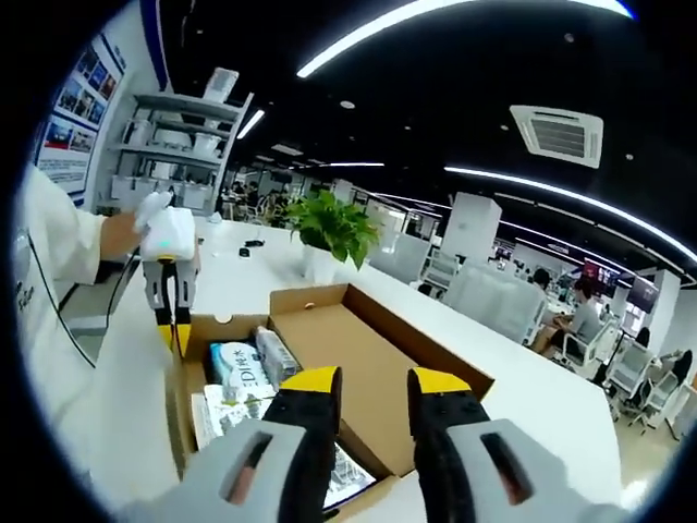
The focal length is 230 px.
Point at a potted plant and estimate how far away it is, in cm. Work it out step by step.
Position in the image: (334, 231)
Opposite edges: (318, 195), (345, 261)
Apparent size = √((345 − 318)² + (261 − 195)²) = 71 px
Physical size ≈ 25.0 cm
Depth = focal length × physical size / apparent size = 230 × 25.0 / 71 = 81.0 cm
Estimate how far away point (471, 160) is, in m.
3.229
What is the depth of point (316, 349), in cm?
28.5
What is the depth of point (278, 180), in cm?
487.7
